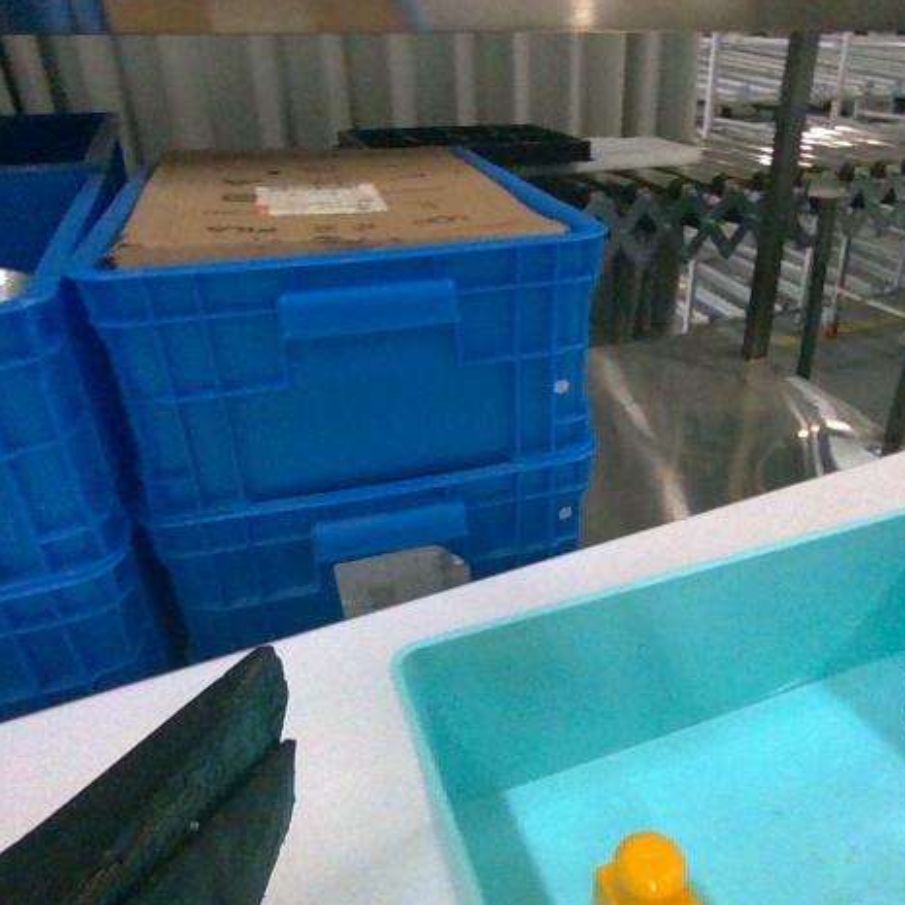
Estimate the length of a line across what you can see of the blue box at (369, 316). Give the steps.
Actual size ~ 29.7 cm
Edges: (111, 354), (593, 285)
Size in the image = sqrt((593 - 111)**2 + (354 - 285)**2) = 487 px
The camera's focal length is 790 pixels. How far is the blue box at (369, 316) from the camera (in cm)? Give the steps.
Distance = focal length * actual size / size in the image = 790 * 29.7 / 487 = 48.2 cm
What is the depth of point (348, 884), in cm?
34.0
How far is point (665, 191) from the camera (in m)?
1.61
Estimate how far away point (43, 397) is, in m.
0.41
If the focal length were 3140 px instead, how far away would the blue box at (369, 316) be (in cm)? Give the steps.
Distance = focal length * actual size / size in the image = 3140 * 29.7 / 487 = 191.5 cm
